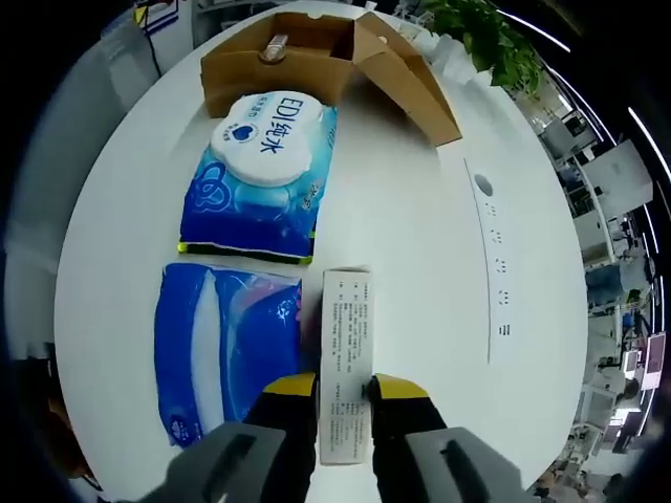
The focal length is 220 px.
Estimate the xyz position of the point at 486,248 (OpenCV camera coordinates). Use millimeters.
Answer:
(181, -29, 240)

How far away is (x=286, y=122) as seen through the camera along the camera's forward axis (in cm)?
12.8

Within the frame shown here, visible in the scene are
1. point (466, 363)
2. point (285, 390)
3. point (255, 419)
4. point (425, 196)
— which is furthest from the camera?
point (425, 196)

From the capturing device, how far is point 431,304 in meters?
0.200

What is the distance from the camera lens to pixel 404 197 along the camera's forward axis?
0.218 meters

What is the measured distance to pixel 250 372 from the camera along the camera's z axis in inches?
3.95

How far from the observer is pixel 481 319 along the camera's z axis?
0.704ft

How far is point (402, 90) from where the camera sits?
6.26 inches

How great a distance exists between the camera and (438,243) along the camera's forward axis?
0.217 m

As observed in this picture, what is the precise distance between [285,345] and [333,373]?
3.2cm

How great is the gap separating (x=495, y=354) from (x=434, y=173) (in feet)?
0.782

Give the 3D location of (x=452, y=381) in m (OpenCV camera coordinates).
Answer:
(0.111, 0.114, 0.189)

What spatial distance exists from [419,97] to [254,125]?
0.539 ft

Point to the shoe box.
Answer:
[315, 52]

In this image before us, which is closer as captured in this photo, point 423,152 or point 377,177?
point 377,177

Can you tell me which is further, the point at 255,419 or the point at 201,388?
the point at 201,388

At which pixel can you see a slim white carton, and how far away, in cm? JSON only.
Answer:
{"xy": [346, 335], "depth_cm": 11.2}

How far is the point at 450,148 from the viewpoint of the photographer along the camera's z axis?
268 millimetres

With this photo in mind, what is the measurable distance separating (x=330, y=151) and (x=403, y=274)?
12.6 cm
